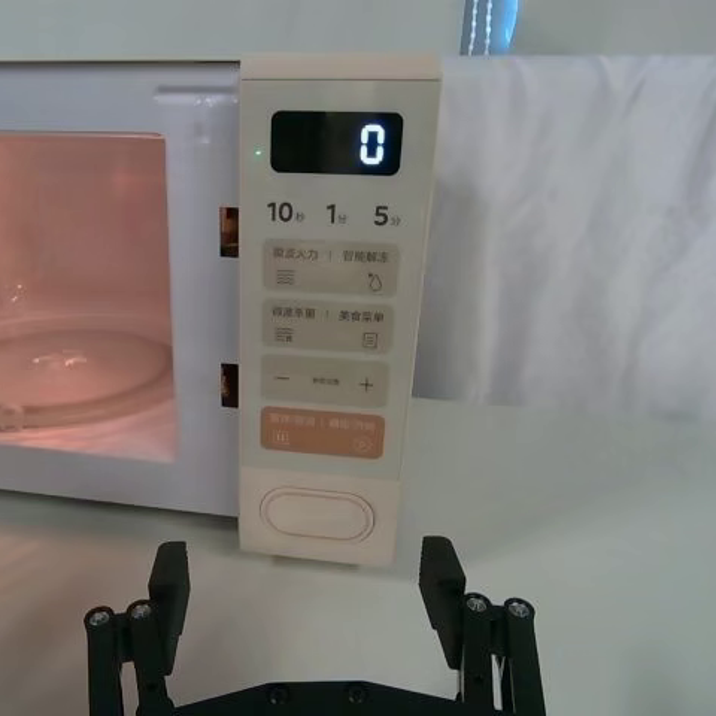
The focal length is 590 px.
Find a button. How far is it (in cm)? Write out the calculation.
Position in the image: (296, 510)
Endpoints: (261, 508), (373, 520)
Size in pixels = √((373 - 261)² + (520 - 508)²) = 113 px
Real size ≈ 5.7 cm
Depth = focal length · real size / size in pixels = 590 · 5.7 / 113 = 29.8 cm
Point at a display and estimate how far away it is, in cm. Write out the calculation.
Position in the image: (312, 142)
Endpoints: (270, 142), (400, 144)
Size in pixels = √((400 - 270)² + (144 - 142)²) = 130 px
Real size ≈ 5.2 cm
Depth = focal length · real size / size in pixels = 590 · 5.2 / 130 = 23.6 cm
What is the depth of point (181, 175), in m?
0.25
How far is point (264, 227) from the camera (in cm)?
25.1
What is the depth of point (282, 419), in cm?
28.0
